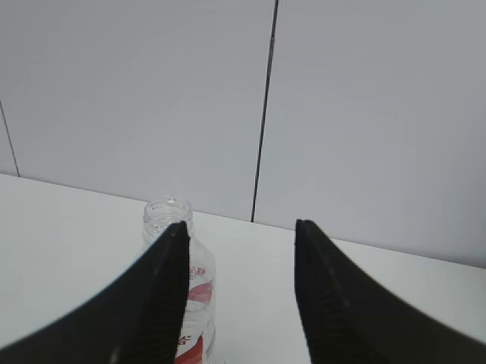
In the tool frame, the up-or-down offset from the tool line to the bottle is 12.6 cm down.
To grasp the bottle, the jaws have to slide left.
